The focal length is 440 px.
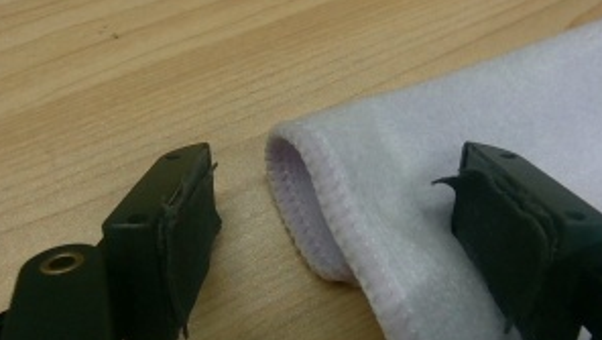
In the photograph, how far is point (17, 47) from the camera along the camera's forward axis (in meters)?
0.127

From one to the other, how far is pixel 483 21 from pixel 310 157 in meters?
0.088

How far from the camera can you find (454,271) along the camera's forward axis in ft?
0.271

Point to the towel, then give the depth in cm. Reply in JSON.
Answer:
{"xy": [586, 92], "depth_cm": 11.2}

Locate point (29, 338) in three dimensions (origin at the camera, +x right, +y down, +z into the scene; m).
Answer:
(-0.033, 0.021, 0.053)

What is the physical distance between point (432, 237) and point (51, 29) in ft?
0.396

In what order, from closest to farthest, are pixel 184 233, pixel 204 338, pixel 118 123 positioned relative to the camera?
pixel 184 233 < pixel 204 338 < pixel 118 123

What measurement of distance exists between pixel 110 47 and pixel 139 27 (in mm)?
10

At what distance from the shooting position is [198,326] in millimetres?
97

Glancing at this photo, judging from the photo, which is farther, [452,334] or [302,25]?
[302,25]

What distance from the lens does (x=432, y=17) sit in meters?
0.139

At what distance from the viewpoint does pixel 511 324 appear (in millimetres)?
77

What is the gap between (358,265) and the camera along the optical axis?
0.259 ft

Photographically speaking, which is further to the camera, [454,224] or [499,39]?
[499,39]

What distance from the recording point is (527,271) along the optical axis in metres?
0.072

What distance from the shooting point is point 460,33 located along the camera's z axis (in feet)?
0.448

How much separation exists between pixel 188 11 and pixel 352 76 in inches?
2.12

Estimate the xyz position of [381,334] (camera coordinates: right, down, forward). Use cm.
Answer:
(1.8, 3.7, 9.8)
